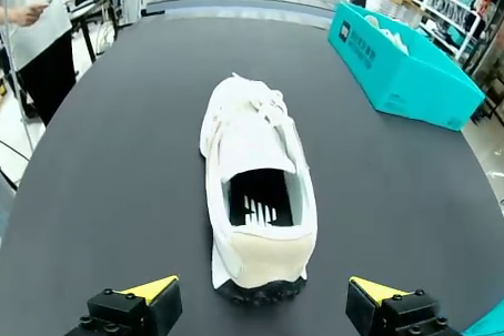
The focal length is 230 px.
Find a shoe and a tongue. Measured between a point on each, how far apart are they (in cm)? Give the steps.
Shoe: pixel (258, 181), depth ≈ 23.7 cm
Tongue: pixel (251, 145), depth ≈ 19.5 cm
Gap in the image plane ≈ 2.8 cm
Depth gap = 23.7 − 19.5 = 4.2 cm
Distance = √(gap in the image plane² + depth gap²) = √(2.8² + 4.2²) = 5.0 cm
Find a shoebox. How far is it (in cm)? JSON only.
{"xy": [421, 84], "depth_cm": 33.6}
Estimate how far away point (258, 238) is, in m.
0.133
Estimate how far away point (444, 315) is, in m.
0.217
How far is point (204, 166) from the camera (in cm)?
28.8
